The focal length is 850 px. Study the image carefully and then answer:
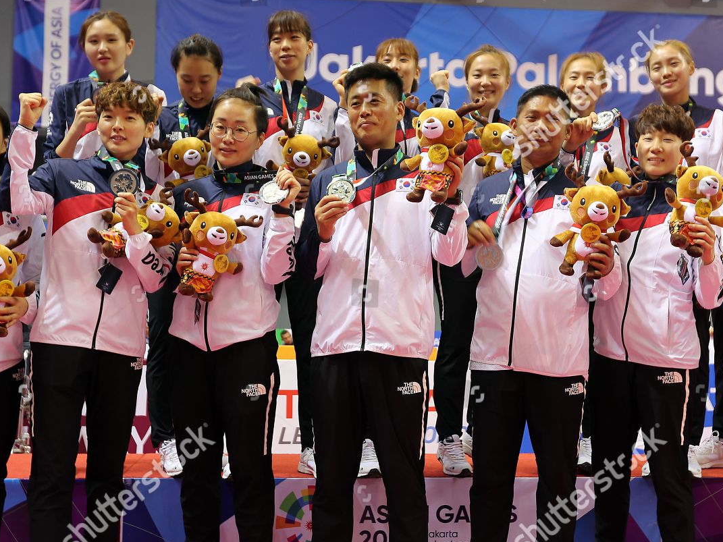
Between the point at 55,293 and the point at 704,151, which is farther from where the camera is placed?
the point at 704,151

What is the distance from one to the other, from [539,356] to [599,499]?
87 centimetres

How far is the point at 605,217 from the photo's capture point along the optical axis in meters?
3.54

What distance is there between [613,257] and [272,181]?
4.99 ft

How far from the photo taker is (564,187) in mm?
3862

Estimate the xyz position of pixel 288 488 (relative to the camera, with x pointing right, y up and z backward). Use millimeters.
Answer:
(-375, -1118, -4367)

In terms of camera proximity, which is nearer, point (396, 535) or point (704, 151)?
point (396, 535)

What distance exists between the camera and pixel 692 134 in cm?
404

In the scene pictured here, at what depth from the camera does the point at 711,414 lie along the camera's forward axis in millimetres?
8059

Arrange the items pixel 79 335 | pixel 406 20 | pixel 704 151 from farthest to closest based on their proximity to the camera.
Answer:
pixel 406 20, pixel 704 151, pixel 79 335

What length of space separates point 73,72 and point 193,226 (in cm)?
1028

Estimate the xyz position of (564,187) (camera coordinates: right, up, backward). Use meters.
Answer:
(0.91, 0.37, -3.86)

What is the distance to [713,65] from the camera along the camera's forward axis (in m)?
13.3

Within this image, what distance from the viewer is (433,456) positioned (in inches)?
203

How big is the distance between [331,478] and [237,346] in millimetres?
696

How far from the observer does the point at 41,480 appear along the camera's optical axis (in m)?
3.52

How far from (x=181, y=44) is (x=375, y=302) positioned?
2.04m

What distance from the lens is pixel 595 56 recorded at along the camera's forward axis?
502 centimetres

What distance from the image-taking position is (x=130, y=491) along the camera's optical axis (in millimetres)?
4275

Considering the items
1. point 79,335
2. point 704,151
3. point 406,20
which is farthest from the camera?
point 406,20

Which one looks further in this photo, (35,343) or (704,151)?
(704,151)

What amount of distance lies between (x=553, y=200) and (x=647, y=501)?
1793 millimetres

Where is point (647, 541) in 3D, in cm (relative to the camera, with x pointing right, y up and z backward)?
(153, -145, -452)
